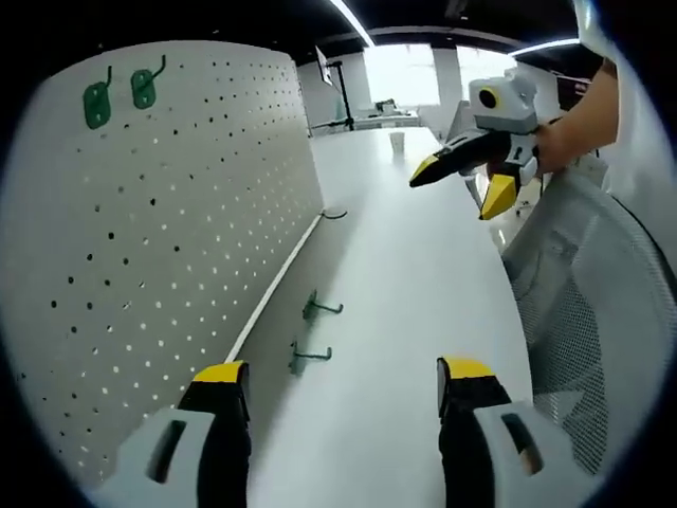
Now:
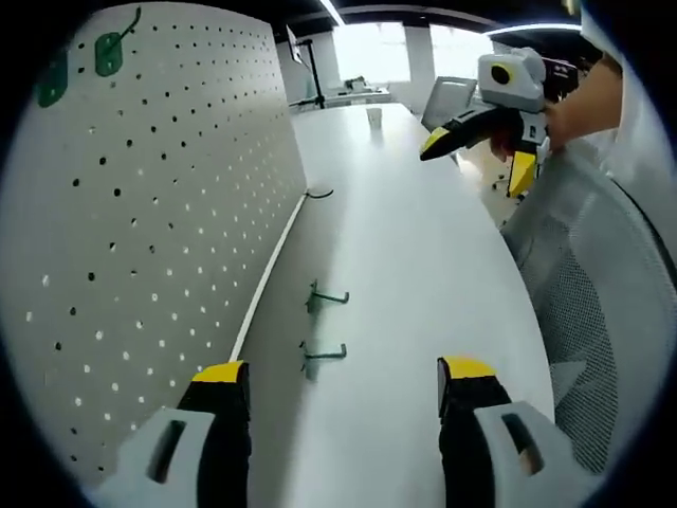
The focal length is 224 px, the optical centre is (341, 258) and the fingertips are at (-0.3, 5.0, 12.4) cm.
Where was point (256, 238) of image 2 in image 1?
[268, 251]
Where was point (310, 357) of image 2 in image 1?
[299, 356]
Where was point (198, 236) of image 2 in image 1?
[215, 244]
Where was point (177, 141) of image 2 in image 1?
[203, 164]
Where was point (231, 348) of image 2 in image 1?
[228, 351]
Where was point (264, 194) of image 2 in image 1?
[279, 213]
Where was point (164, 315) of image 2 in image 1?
[165, 321]
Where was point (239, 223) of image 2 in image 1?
[253, 237]
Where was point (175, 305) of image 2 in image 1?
[176, 313]
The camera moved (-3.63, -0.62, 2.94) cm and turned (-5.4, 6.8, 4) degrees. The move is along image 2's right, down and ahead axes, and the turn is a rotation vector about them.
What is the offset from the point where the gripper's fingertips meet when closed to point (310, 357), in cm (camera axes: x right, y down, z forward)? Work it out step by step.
Match in image 1: (299, 356)
Lens distortion: small
Corrected for the turn = (299, 356) rotated by (5.4, -6.8, -4) degrees = (279, 338)
Parallax in x = 279 − 310 = -31 px
Pixels from centre = 279 − 341 = -62 px
Depth = (focal length × move right − pixels from centre × move ahead) / parallax = (224 × (-3.63) − (-62) × 2.94) / (-31) = (-813.12 − (-182.28)) / (-31) = -630.84 / (-31) = 20.3 cm
Right of the camera ≈ -3.0 cm
Down from the camera ≈ 9.7 cm
Offset = (right, down, depth) − fingertips = (-3.0, 9.7, 20.3) − (-0.3, 5.0, 12.4) = (-2.7, 4.7, 7.9) cm
Is that point where the fingertips would close? no
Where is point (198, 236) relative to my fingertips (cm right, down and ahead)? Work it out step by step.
Match in image 1: (215, 244)
Lens distortion: too large to triangulate
Estimated depth ≈ 17.1 cm
Right of the camera ≈ -12.8 cm
Down from the camera ≈ -2.0 cm
Offset = (right, down, depth) − fingertips = (-12.8, -2.0, 17.1) − (-0.3, 5.0, 12.4) = (-12.5, -7.0, 4.7) cm
Is that point where the fingertips would close? no
